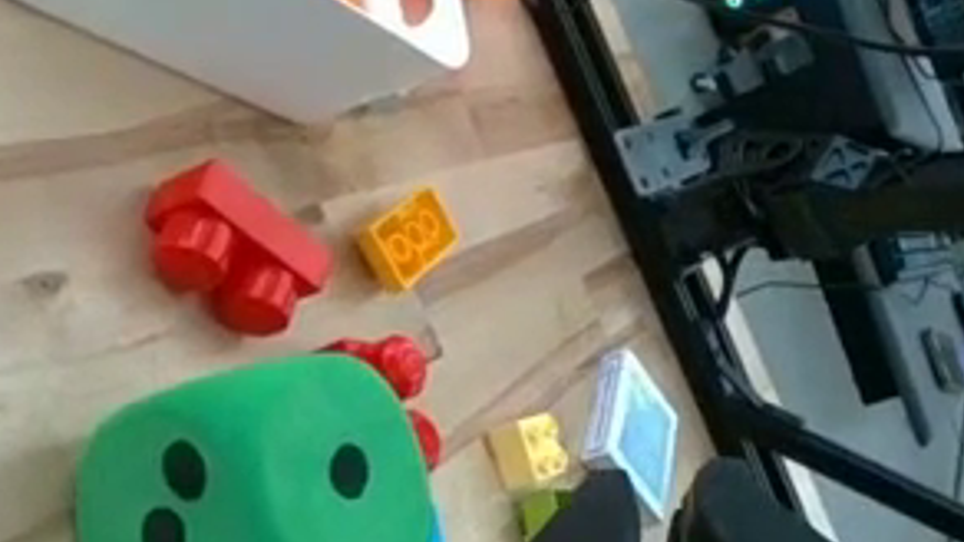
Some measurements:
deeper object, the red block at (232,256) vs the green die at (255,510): the red block
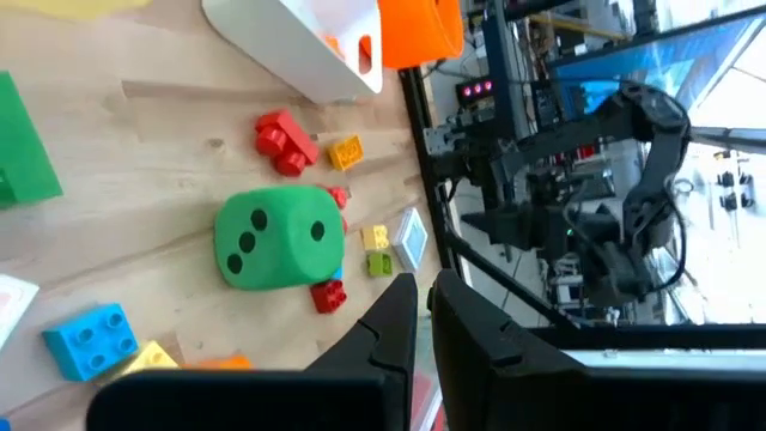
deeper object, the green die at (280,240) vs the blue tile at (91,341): the green die
